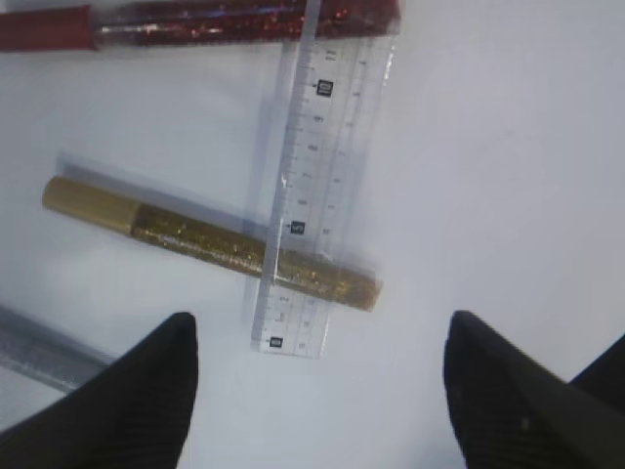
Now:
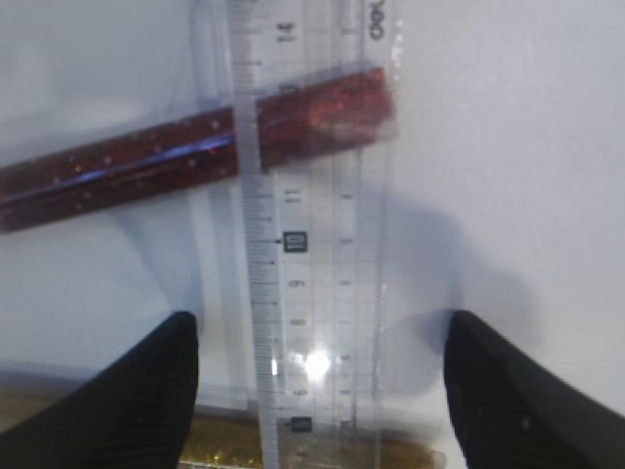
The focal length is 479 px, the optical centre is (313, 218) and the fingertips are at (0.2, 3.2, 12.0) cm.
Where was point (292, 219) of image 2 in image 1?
[326, 71]
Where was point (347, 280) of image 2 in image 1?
[350, 123]
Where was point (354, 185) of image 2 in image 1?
[368, 57]
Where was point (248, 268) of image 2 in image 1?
[289, 103]
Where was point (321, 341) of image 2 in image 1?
[325, 165]
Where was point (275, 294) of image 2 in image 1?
[303, 123]
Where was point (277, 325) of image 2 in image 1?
[299, 147]
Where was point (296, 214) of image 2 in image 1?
[329, 68]
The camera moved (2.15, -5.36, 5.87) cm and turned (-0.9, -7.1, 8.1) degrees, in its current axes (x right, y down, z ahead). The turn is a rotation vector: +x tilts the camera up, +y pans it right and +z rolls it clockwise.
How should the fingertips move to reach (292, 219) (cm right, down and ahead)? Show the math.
In image 1: (326, 71)
Lens distortion: small
With the camera's turn undone = (326, 71) rotated by (0.9, 7.1, -8.1) degrees = (364, 57)
Disparity in y = 57 - 219 = -162 px
Pixels from centre = 57 - 218 = -161 px
Depth = (focal length * move down - pixels from centre * move ahead) / disparity = (479 * (-5.36) - (-161) * 5.87) / (-162) = (-2567.44 - (-945.07)) / (-162) = -1622.37 / (-162) = 10.0 cm
Right of the camera = (x - centre x) * depth / focal length = (292 - 313) * 10.0 / 479 = -0.4 cm
Down from the camera = (y - centre y) * depth / focal length = (219 - 218) * 10.0 / 479 = 0.0 cm
Offset = (right, down, depth) - fingertips = (-0.4, 0.0, 10.0) - (0.2, 3.2, 12.0) = (-0.6, -3.2, -2.0) cm
If I closed now, would that point be between the fingertips? no
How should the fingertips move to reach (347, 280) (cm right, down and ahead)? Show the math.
In image 1: (350, 123)
Lens distortion: small
With the camera's turn undone = (350, 123) rotated by (0.9, 7.1, -8.1) degrees = (396, 105)
Disparity in y = 105 - 280 = -175 px
Pixels from centre = 105 - 218 = -113 px
Depth = (focal length * move down - pixels from centre * move ahead) / disparity = (479 * (-5.36) - (-113) * 5.87) / (-175) = (-2567.44 - (-663.31)) / (-175) = -1904.13 / (-175) = 10.9 cm
Right of the camera = (x - centre x) * depth / focal length = (347 - 313) * 10.9 / 479 = 0.8 cm
Down from the camera = (y - centre y) * depth / focal length = (280 - 218) * 10.9 / 479 = 1.4 cm
Offset = (right, down, depth) - fingertips = (0.8, 1.4, 10.9) - (0.2, 3.2, 12.0) = (0.6, -1.8, -1.1) cm
If I closed now, would that point be between the fingertips? no
